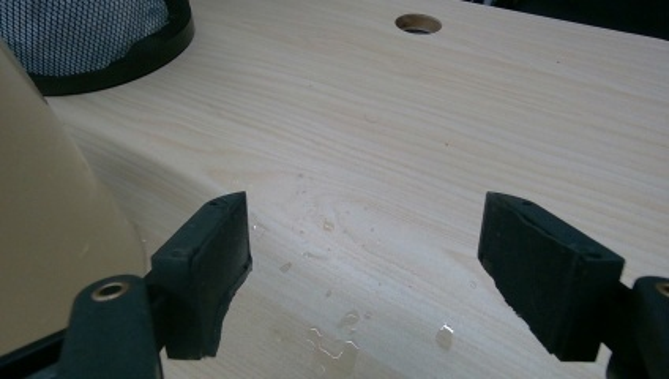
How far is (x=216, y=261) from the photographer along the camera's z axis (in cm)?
7.4

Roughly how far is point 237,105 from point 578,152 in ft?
0.831

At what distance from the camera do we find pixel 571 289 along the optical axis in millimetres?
69

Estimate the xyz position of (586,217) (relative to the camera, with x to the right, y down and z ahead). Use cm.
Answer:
(15.0, 1.7, 20.3)

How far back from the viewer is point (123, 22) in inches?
11.66

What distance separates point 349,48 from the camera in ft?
1.084

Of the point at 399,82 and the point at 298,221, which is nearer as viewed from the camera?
the point at 298,221

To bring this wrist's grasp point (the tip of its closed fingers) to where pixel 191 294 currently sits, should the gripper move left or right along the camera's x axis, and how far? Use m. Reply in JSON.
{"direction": "left", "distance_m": 0.036}

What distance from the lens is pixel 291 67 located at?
1.011 ft

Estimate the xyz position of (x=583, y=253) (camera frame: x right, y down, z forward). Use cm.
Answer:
(4.9, 1.3, 6.7)

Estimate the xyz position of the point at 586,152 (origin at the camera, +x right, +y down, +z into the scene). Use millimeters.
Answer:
(177, -26, 238)

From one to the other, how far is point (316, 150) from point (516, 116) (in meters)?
0.159

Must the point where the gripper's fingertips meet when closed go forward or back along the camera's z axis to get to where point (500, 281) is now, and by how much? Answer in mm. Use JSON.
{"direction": "back", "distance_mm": 20}

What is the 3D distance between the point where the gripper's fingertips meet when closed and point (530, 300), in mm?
53

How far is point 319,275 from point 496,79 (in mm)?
235

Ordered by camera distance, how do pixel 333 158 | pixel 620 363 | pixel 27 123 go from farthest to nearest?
pixel 333 158
pixel 27 123
pixel 620 363

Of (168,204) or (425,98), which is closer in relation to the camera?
(168,204)

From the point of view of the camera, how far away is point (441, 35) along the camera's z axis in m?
0.348

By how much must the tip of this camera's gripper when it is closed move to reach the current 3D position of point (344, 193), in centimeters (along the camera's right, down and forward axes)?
(-0.2, -0.4, 10.1)

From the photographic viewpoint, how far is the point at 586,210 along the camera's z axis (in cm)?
20.6

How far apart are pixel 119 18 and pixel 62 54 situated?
5.4 centimetres

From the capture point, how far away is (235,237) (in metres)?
0.085

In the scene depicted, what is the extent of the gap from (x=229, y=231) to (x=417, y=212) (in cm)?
14.4

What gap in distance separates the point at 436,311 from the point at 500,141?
0.463 feet

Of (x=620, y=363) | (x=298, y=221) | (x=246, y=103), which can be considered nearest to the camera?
(x=620, y=363)

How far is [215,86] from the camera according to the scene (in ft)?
0.951
